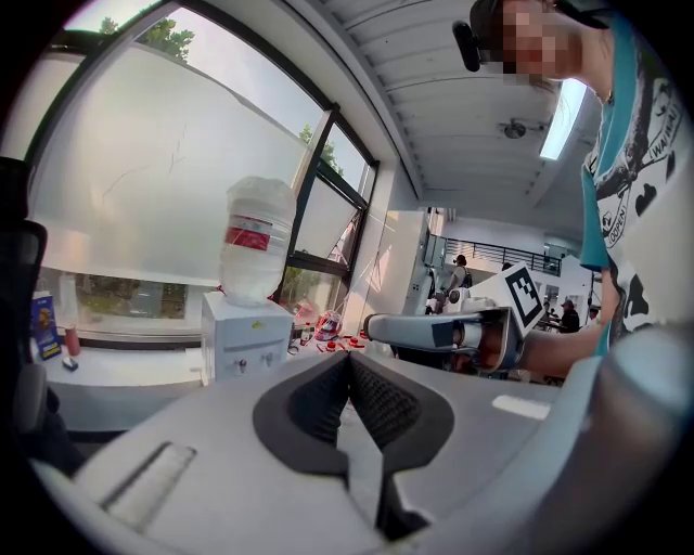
Input: How far off is the spot at (291,206) from whoever took this picture?
A. 0.56m
B. 0.29m
Output: A. 0.56m
Input: Quick one: depth of the spot at (305,138)?
A. 1.09m
B. 2.01m
C. 0.59m
D. 3.70m
Output: A. 1.09m
Input: Could you estimate how far the spot at (312,308) is from the camera?
A. 0.87m
B. 3.71m
C. 1.80m
D. 7.66m
Output: C. 1.80m
Input: Give me the depth of the spot at (361,286).
A. 1.76m
B. 1.01m
C. 0.58m
Output: A. 1.76m
